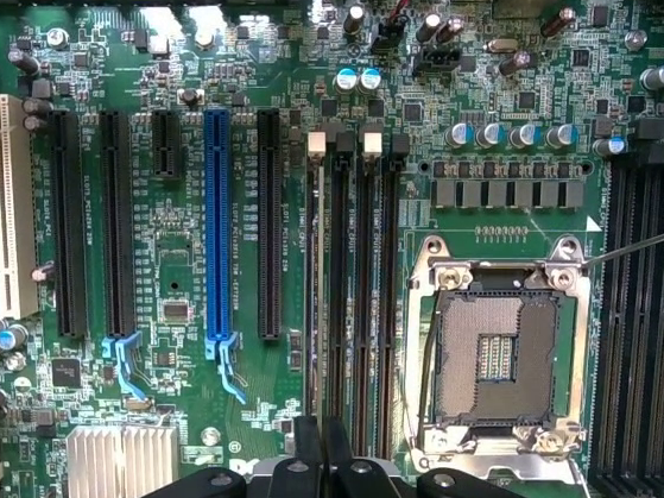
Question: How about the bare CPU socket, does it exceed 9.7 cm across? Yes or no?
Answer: no

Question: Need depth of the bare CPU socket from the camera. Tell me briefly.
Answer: 19.8 cm or so.

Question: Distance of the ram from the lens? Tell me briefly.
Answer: Looks like 19.3 cm.

